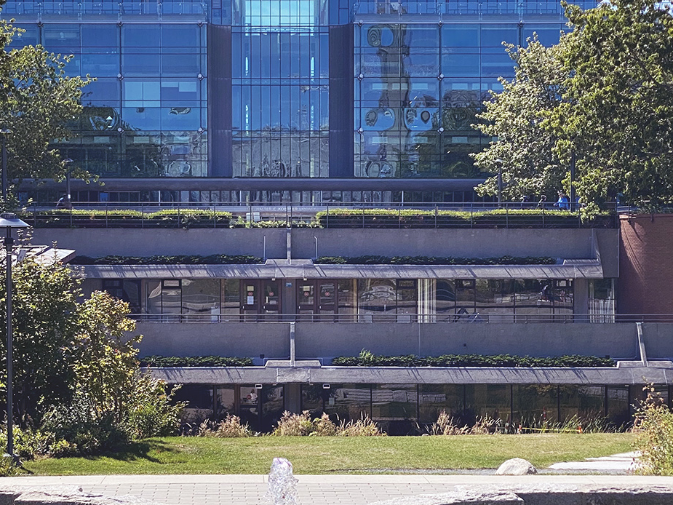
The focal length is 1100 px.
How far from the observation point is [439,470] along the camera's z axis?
1969 cm

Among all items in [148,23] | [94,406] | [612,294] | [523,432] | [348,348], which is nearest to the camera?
[94,406]

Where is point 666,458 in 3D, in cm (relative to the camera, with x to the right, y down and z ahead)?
(490, 307, 1678)

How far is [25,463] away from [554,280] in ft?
98.3

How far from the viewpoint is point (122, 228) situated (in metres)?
44.6

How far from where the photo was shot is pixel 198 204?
246 ft

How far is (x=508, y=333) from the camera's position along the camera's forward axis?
38260mm

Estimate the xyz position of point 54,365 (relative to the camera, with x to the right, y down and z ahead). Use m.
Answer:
(-5.70, 2.29, 21.94)

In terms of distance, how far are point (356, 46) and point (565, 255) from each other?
33.3 m

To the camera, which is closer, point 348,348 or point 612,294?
point 348,348

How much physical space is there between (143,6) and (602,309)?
4265 cm

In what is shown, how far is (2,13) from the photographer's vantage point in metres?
74.9

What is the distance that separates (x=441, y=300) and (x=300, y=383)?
10.5 meters

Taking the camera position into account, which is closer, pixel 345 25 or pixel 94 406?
pixel 94 406

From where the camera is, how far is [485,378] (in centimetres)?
3485

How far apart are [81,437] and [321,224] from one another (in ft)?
85.5

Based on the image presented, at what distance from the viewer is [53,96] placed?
173ft

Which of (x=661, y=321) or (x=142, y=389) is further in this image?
(x=661, y=321)

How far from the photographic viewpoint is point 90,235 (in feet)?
145

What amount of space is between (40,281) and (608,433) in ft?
47.4

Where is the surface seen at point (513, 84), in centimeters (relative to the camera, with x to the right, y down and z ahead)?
(858, -817, 5403)

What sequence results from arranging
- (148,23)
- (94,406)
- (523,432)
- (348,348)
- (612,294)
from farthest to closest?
(148,23), (612,294), (348,348), (523,432), (94,406)

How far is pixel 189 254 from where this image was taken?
44.4 m
